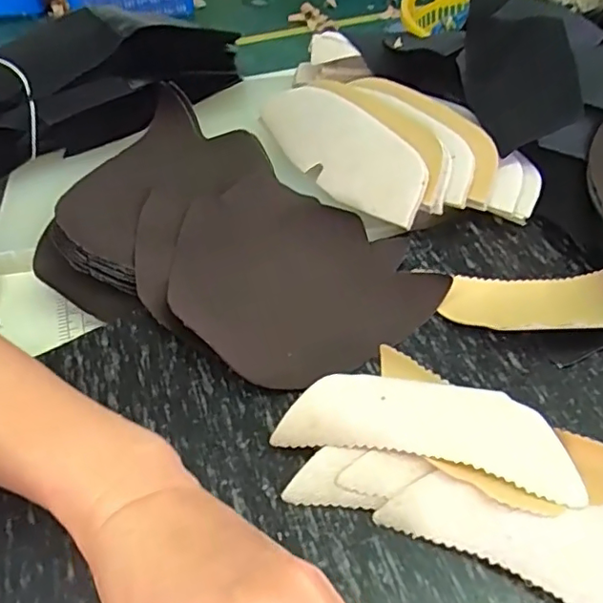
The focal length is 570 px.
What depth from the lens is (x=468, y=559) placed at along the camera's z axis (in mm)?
243

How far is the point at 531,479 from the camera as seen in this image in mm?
248

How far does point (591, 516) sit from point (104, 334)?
260 mm

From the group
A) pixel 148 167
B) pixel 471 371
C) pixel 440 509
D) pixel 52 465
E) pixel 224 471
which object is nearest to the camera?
pixel 52 465

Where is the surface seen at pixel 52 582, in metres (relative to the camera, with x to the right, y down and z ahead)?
(-0.105, 0.118, 0.242)

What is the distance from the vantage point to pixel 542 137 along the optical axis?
1.268 ft

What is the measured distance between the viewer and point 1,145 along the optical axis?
1.313ft

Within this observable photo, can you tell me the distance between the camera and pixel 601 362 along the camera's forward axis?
0.309 m

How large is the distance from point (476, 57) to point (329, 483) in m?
0.323

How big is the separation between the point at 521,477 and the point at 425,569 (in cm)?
5.7

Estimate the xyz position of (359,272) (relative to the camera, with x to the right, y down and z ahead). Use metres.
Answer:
(0.036, -0.018, 0.355)

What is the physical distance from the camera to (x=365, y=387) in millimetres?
274

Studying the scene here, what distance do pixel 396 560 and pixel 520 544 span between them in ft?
0.168

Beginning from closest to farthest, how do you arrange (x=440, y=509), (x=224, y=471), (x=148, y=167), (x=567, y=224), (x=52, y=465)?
1. (x=52, y=465)
2. (x=440, y=509)
3. (x=224, y=471)
4. (x=567, y=224)
5. (x=148, y=167)

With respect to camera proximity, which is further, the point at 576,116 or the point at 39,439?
the point at 576,116

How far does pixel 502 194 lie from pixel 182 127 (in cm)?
23.6

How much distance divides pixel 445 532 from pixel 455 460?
31 millimetres

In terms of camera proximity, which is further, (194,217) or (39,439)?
(194,217)

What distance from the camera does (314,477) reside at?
0.261 metres

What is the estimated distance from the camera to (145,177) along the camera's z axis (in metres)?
0.409

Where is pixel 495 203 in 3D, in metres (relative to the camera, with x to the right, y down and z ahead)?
(0.128, -0.064, 0.379)

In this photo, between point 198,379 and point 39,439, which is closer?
point 39,439

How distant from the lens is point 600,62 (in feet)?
1.325
